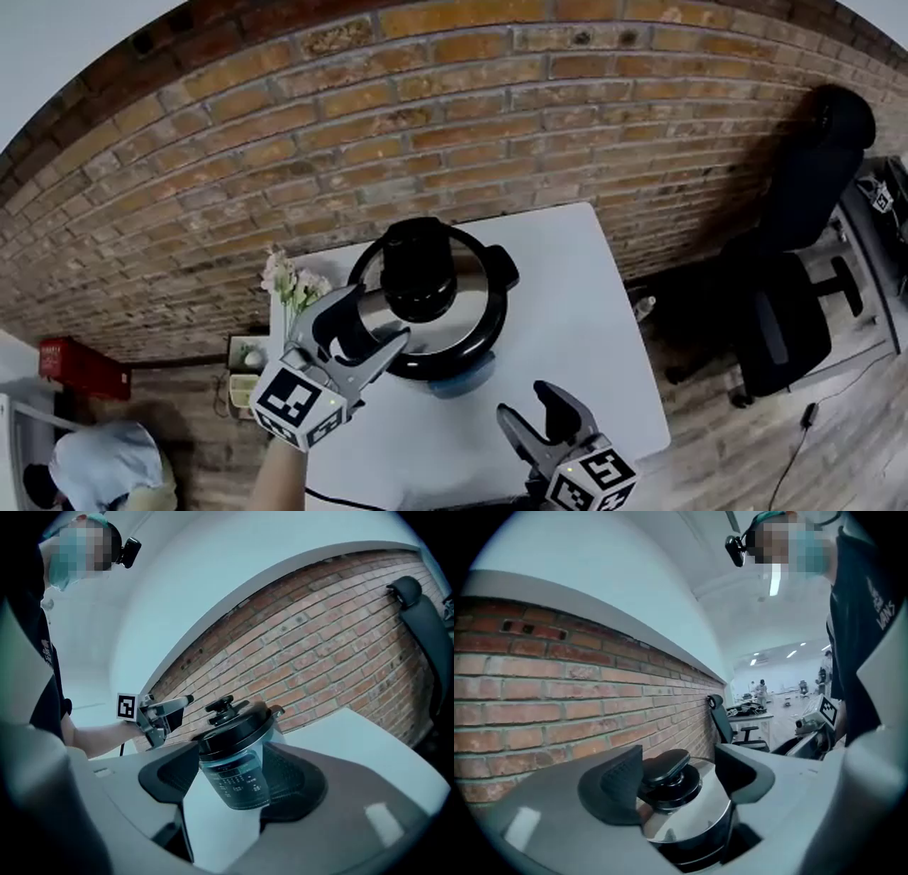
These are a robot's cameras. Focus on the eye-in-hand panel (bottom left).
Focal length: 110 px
**Which is nearer in depth, the lid near (238,720) or the cooker near (238,770)?**
the cooker

**Which is nearer in depth, pixel (311,678) or pixel (240,709)?**
pixel (240,709)

**Which is nearer in depth, pixel (159,744) or pixel (220,787)?**
pixel (220,787)

**Which is nearer in depth, pixel (300,692) or pixel (192,641)?**
pixel (300,692)

**Checking: how far is pixel (300,692) from the cooker near (238,770)? No need to be exact.**
43 cm

**Please tell me the depth of pixel (317,649) as seen from the camera. No need to be exact.**
37 cm

**If you stretched a string from pixel (311,678) straight to the lid near (238,720), how long would it be? No need to be exact.**
41 cm

**how far between pixel (220,787) and pixel (159,744)
No need to be exact.**
18 cm

